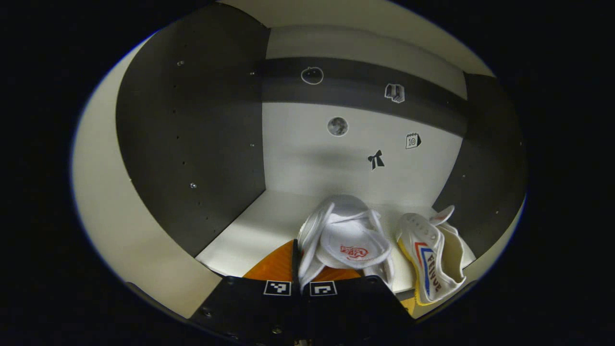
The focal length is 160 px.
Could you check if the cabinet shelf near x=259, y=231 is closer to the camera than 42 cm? yes
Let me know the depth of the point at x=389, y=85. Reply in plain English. The z-distance from the camera to the point at x=389, y=85 is 21.4 cm.
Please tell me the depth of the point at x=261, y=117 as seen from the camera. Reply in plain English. The distance from the camera to the point at x=261, y=117 is 29.4 cm.
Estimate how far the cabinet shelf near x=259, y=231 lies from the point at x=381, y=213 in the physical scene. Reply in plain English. A straight line from the point at x=381, y=213 to the cabinet shelf near x=259, y=231 would be 26.7 cm long.
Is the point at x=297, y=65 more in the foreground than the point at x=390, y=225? yes
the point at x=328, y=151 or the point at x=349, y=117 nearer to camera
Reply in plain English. Between the point at x=328, y=151 and the point at x=349, y=117, the lens is nearest to the point at x=349, y=117.
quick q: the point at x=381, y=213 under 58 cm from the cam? yes
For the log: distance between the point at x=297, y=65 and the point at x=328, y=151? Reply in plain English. The estimated distance from the point at x=328, y=151 to the point at x=297, y=65 is 21.6 cm.
